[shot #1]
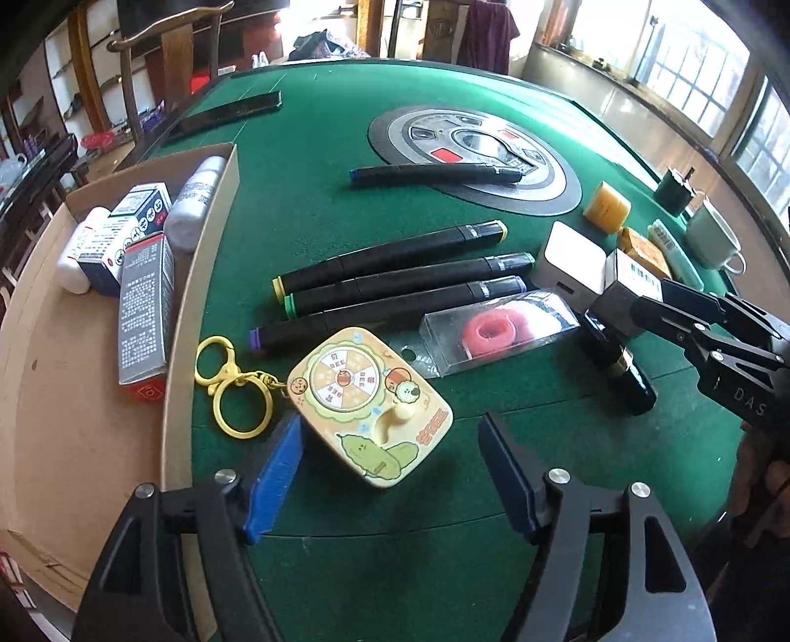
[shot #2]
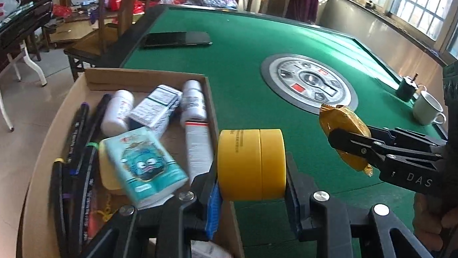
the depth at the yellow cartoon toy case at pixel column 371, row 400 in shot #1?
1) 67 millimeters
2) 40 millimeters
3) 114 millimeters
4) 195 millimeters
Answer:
3
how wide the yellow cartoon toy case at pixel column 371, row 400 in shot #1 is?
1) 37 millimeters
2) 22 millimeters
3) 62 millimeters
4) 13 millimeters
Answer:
3
